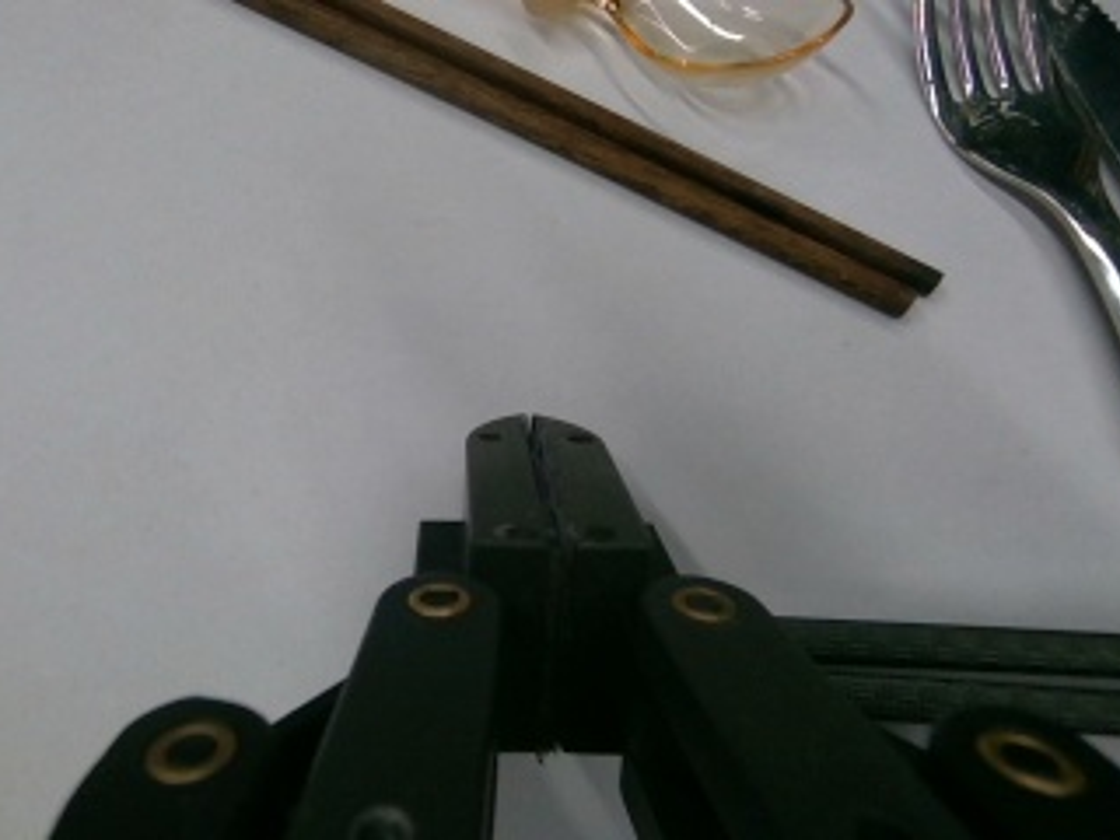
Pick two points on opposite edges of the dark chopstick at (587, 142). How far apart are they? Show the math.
True size ≈ 1.1 cm
Opposite edges: (577, 164), (602, 110)
Size in pixels = √((602 - 577)² + (164 - 110)²) = 60 px
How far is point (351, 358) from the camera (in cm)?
12.5
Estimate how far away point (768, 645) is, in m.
0.06
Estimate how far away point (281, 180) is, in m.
0.14
